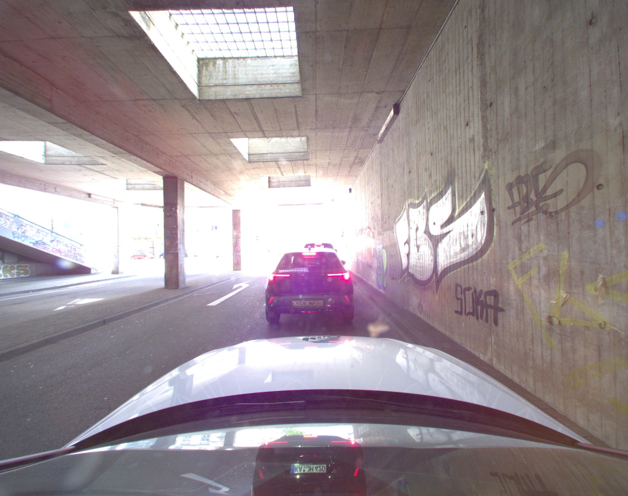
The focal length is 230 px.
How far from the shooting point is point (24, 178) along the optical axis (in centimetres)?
1067

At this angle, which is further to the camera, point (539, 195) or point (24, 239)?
point (24, 239)

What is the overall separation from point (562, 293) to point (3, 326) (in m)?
8.56

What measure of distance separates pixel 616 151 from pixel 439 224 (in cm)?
237

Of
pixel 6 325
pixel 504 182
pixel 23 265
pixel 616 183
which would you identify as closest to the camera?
pixel 616 183

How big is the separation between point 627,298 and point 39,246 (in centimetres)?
2040

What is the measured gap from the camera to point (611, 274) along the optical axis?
5.43 feet

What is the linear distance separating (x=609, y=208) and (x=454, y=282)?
2.04m

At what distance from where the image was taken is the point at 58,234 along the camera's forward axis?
13.7m

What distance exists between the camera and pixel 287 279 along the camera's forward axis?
4.49 metres

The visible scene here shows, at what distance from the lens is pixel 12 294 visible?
9336mm

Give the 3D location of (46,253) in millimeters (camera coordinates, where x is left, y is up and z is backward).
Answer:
(15155, -362, -13104)

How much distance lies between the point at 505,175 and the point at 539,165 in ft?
1.29

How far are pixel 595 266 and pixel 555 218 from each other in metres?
0.48

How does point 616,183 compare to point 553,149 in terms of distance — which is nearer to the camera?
point 616,183

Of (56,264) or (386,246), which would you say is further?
(56,264)

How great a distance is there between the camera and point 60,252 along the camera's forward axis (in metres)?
13.7

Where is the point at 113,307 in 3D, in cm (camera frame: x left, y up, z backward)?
(509, -149, -582)

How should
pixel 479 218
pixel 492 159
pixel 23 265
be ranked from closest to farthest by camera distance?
1. pixel 492 159
2. pixel 479 218
3. pixel 23 265

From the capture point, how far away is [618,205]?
5.26ft

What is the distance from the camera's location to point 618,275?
162 centimetres

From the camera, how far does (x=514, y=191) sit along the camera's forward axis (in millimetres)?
2438

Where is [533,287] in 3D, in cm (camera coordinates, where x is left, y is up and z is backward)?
(-205, -38, -224)
